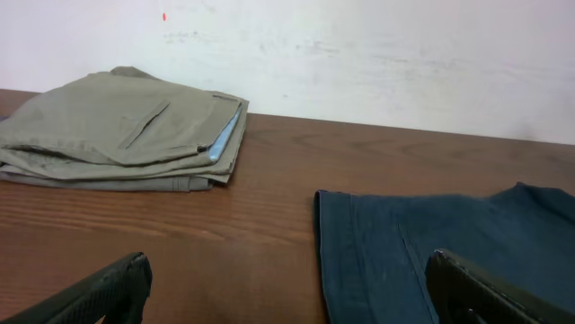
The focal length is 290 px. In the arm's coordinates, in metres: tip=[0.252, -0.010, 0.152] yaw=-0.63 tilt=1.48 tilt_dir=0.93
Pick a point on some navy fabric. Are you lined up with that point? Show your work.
Navy fabric: at (508, 229)
Where the gripper would land if lowered straight down: below the image
Error right in the image ~ 0.299 m
Error up in the image ~ 0.203 m
Image right, in the arm's axes = (cos(yaw), sin(yaw)) = (cos(-0.63), sin(-0.63)) = (0.808, -0.589)
Image up, in the arm's axes = (-sin(yaw), cos(yaw)) = (0.589, 0.808)
Move = error right * image right + error up * image up = 0.299 * (0.808, -0.589) + 0.203 * (0.589, 0.808) = (0.361, -0.012) m
Target = tip + move = (0.252, -0.010) + (0.361, -0.012) = (0.613, -0.022) m
Distance to move = sqrt(0.361**2 + (-0.012)**2) = 0.361 m
Lined up (within 0.02 m)? 0.361 >= 0.02, so no
